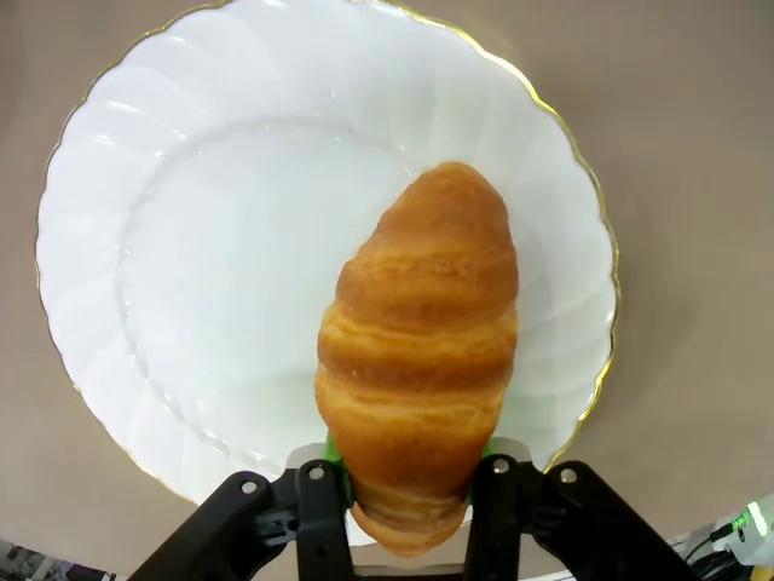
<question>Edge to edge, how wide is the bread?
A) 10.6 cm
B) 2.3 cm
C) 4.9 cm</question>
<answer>C</answer>
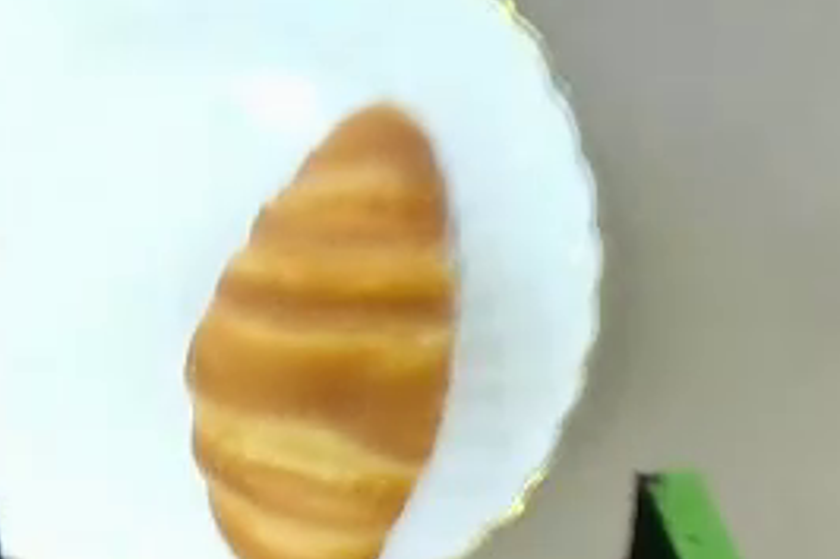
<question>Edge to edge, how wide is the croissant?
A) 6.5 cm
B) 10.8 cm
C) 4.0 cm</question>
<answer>A</answer>
